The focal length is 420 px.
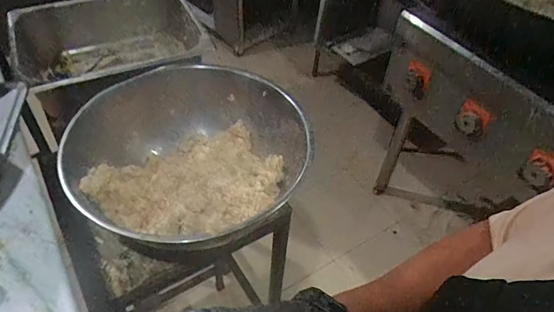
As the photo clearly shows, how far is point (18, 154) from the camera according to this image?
0.466m

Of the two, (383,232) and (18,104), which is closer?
(18,104)

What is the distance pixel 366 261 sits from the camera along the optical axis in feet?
4.609

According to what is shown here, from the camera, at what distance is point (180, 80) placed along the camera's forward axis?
24.95 inches

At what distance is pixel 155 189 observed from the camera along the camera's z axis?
53.6 centimetres

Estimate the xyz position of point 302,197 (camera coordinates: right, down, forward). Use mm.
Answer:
(86, 137, 1383)

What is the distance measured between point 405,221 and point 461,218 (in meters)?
0.229

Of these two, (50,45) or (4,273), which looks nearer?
(4,273)

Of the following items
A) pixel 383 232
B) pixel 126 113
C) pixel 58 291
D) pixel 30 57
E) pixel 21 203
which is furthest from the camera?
pixel 383 232

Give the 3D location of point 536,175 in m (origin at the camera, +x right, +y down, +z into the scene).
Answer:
(0.508, 0.038, 0.818)

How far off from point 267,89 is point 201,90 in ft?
0.347

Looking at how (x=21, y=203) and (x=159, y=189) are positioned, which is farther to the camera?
(x=159, y=189)

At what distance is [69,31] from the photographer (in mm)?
796

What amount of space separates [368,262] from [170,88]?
1.009m

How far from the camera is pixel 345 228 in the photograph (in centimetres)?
141.0

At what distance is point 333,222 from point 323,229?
0.143 feet

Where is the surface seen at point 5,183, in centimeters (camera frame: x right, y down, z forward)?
(-28.4, 2.9, 43.5)

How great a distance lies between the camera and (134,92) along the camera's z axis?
2.010 ft

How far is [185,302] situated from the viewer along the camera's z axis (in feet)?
4.013

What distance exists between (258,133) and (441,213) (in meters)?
1.082

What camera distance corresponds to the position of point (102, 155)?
0.588 m

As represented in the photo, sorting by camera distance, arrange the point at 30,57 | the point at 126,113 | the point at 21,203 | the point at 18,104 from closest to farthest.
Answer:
1. the point at 21,203
2. the point at 18,104
3. the point at 126,113
4. the point at 30,57

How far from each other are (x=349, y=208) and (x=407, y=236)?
227 millimetres
